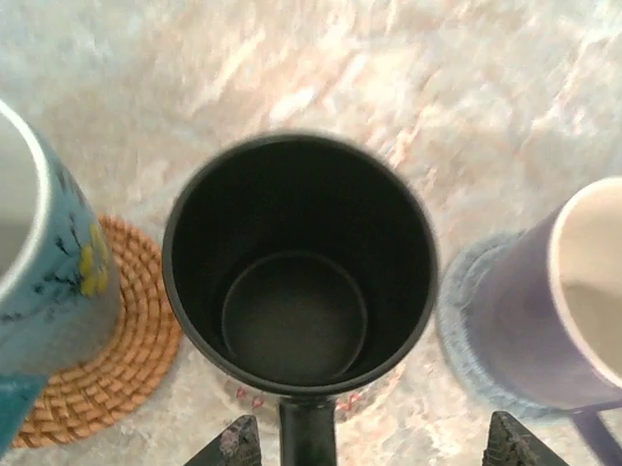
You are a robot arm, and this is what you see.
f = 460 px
[request] distance left right from fingers to the blue patterned cup at (56, 270)? Report lengths in millimeters.
[reply] That's 84 mm left.
[request] how far the brown coaster at (84, 399) from gripper fingers
Report lengths in millimeters.
[reply] Around 160 mm, I'd say.
[request] My camera shows the blue patterned cup at (56, 270); should I move up or down in this frame to point straight at it?
[reply] In the picture, up.
